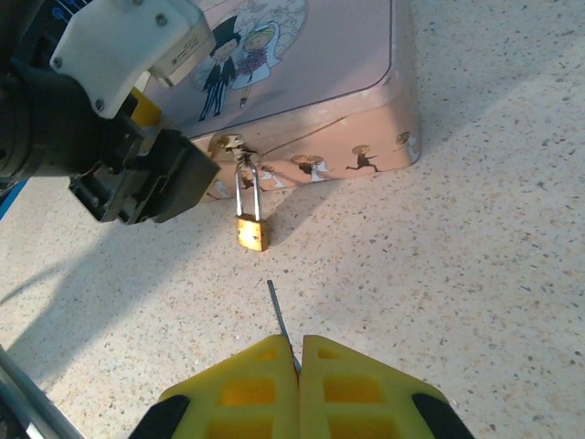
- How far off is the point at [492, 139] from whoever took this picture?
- 0.250 m
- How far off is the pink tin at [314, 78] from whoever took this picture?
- 0.234 m
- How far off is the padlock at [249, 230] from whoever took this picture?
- 0.297 m
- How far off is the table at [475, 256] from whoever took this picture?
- 0.221 m
